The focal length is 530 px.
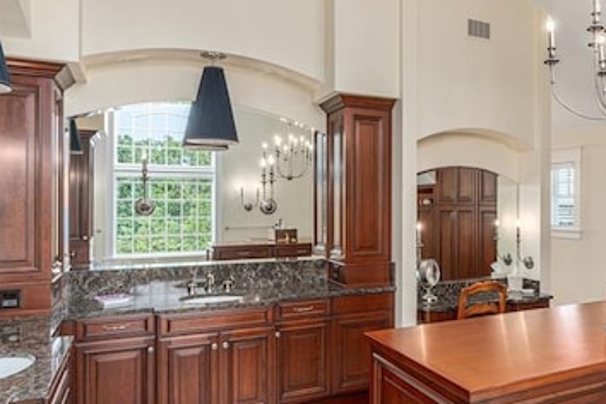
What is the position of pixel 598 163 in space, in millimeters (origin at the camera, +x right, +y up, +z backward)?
(3457, 454, -5664)

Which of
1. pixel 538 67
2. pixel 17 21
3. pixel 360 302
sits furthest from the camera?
pixel 538 67

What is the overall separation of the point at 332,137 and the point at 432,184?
1.08 meters

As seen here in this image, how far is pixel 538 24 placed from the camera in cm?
488

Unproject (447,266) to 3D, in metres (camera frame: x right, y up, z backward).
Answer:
(1.43, -0.63, -4.97)

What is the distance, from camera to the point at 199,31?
404 centimetres

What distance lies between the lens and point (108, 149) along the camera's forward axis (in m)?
4.49

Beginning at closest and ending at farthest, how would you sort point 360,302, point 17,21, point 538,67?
point 17,21 → point 360,302 → point 538,67

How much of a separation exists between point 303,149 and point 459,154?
151 centimetres

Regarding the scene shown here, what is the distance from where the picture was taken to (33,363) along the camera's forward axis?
2506 mm

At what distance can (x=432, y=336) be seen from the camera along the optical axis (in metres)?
2.10

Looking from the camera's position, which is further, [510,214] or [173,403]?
[510,214]

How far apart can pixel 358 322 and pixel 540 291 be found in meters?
2.01

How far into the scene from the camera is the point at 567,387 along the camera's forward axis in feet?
5.15

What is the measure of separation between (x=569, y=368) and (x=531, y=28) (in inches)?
167

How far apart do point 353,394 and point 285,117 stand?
93.9 inches

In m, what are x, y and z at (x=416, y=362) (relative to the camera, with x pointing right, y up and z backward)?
(0.40, -0.55, -1.76)

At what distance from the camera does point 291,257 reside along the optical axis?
4690mm

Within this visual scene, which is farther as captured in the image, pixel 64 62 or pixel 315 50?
pixel 315 50

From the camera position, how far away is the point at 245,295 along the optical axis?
4145 mm

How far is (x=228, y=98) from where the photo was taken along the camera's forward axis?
439cm

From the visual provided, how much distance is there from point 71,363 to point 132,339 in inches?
14.0

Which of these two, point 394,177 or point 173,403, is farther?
point 394,177
